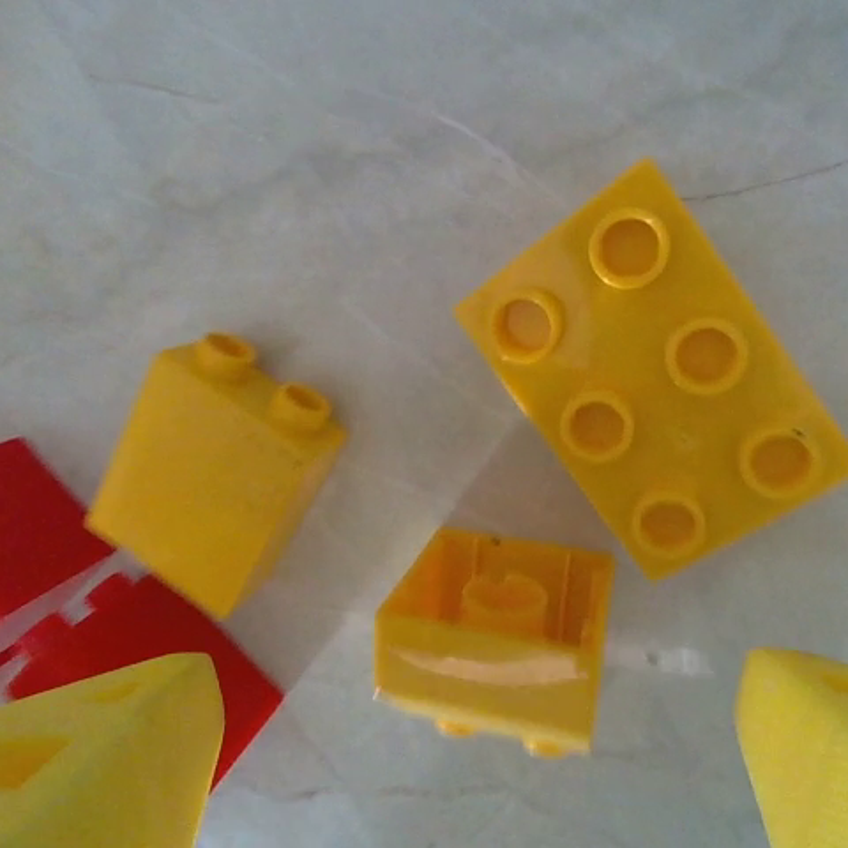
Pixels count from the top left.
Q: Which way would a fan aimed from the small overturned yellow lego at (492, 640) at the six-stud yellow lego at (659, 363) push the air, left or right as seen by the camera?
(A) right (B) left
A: A
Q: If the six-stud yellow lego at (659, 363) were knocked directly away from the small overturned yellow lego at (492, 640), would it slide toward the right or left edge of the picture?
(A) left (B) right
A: B
